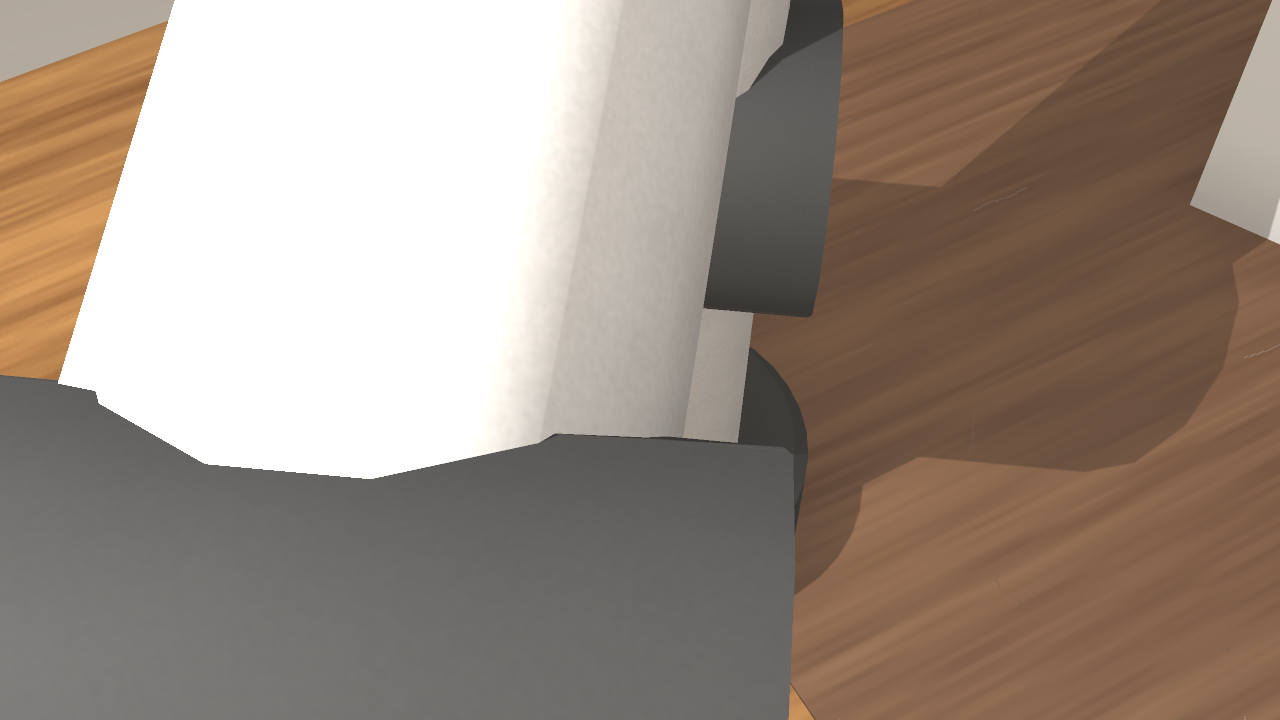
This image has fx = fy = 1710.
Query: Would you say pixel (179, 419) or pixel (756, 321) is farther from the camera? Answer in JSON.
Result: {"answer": "pixel (756, 321)"}
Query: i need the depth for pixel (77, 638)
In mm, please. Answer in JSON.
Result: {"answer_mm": 110}
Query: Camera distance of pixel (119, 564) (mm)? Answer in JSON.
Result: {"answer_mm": 113}
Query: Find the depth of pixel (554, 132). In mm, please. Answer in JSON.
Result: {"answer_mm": 136}
